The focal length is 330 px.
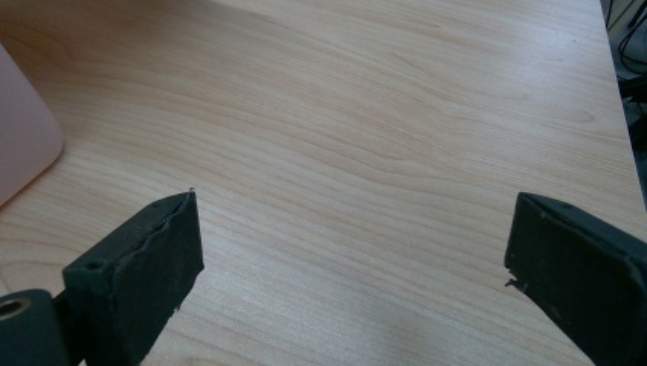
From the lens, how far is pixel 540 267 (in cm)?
7.8

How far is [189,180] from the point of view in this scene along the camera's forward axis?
6.40 inches

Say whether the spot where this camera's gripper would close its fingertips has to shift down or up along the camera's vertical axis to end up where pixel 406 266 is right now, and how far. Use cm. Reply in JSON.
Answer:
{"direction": "down", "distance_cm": 3.0}

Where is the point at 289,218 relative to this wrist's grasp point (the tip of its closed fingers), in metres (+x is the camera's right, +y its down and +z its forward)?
(-0.025, 0.010, 0.042)

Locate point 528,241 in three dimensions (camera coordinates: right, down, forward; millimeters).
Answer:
(51, 15, 82)

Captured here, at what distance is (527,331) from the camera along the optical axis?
0.134 meters

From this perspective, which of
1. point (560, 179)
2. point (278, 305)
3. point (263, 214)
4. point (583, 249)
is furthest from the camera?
point (560, 179)

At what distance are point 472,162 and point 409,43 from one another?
0.386 feet

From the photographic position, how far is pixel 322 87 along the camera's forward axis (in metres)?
0.213

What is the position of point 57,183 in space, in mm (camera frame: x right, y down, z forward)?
(-125, 1, 155)

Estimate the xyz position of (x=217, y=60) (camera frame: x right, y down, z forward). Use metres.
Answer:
(-0.070, -0.082, 0.220)

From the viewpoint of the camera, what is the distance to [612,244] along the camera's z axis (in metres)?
0.062

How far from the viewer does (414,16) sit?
0.914ft

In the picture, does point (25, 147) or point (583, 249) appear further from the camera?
point (25, 147)

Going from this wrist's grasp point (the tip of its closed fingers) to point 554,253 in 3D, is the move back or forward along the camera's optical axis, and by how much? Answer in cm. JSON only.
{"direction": "back", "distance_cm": 3.9}

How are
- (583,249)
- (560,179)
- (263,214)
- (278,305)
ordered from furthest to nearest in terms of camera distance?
(560,179) > (263,214) > (278,305) > (583,249)

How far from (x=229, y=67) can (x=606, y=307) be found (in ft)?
0.711

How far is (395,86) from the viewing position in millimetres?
220

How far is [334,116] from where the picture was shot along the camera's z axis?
19.8cm

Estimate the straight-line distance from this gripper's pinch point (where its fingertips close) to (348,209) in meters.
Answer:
0.049

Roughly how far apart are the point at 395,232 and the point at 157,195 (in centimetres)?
11.3

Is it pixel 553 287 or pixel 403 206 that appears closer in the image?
pixel 553 287

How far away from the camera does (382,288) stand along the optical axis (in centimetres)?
13.9

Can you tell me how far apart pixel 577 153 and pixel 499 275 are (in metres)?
0.108

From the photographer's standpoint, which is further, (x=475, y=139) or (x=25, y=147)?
(x=475, y=139)

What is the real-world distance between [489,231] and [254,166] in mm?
121

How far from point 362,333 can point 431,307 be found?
31 mm
